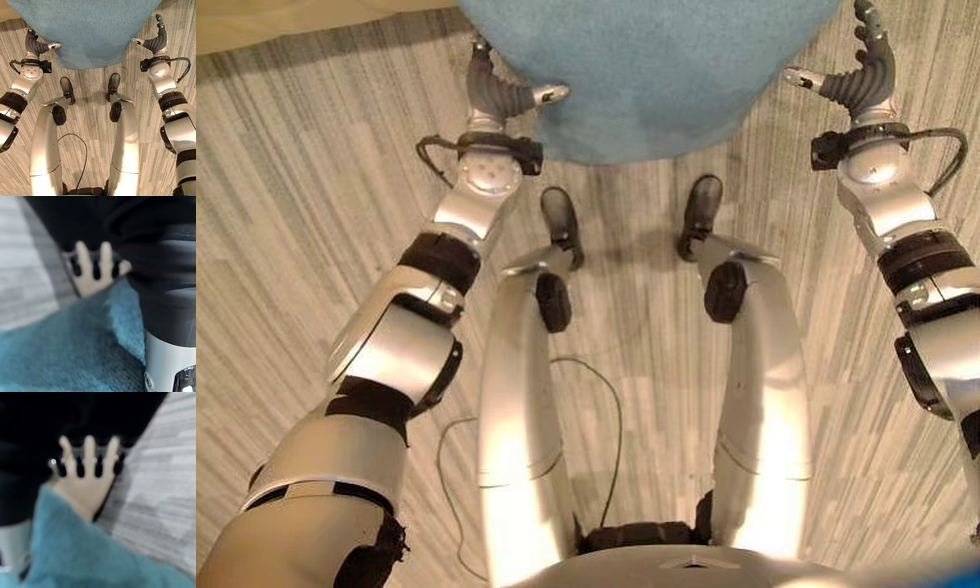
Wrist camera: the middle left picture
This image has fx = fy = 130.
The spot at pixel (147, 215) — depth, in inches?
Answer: about 2.6 inches
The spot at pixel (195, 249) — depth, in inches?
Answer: about 2.4 inches
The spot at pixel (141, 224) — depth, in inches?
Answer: about 2.8 inches
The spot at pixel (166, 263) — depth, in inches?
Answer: about 2.5 inches
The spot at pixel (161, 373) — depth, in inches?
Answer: about 3.1 inches
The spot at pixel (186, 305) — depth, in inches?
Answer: about 2.5 inches
